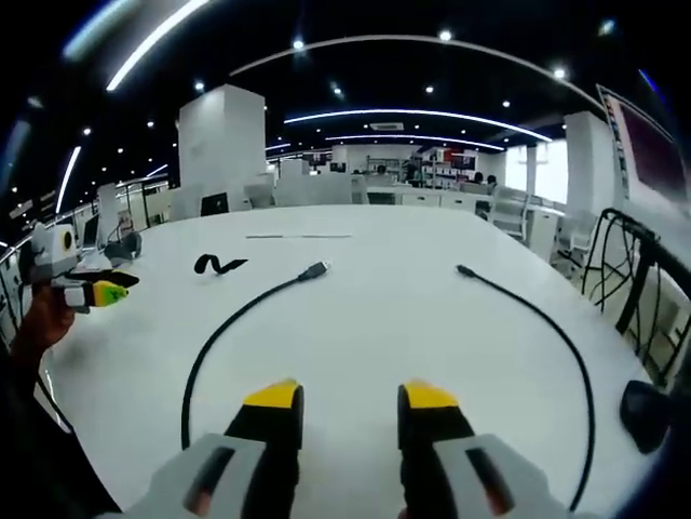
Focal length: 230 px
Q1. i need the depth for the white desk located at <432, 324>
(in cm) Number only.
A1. 20.9

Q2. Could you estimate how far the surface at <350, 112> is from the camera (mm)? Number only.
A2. 4207

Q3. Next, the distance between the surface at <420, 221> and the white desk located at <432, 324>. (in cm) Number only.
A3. 52.1

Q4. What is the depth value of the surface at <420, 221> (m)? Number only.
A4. 0.663

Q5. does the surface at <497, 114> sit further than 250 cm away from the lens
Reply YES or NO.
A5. YES.

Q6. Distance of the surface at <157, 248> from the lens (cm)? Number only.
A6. 58.2

